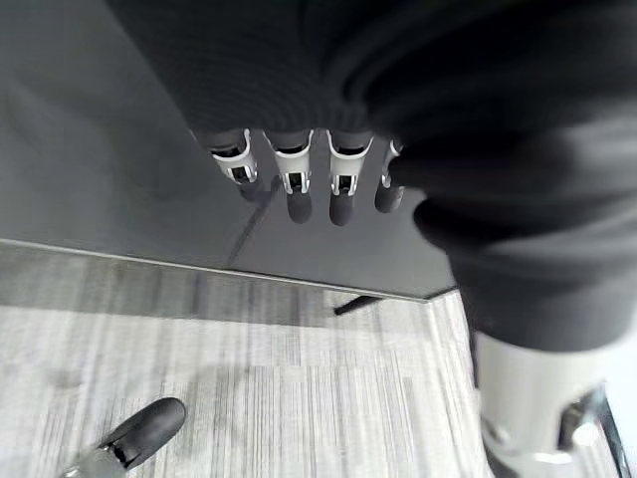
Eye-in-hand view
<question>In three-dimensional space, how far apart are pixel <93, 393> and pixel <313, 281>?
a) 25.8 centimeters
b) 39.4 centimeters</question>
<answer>b</answer>
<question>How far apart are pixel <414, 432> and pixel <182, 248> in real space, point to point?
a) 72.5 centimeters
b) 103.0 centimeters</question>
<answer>a</answer>
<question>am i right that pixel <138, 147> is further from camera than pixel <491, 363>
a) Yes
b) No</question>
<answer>a</answer>
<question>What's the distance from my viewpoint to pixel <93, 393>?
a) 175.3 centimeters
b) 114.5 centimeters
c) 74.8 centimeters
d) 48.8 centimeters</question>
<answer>d</answer>
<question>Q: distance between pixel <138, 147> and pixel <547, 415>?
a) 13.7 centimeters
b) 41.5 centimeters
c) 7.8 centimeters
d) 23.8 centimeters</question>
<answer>d</answer>
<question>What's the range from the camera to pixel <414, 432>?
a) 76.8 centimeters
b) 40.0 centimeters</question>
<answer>a</answer>
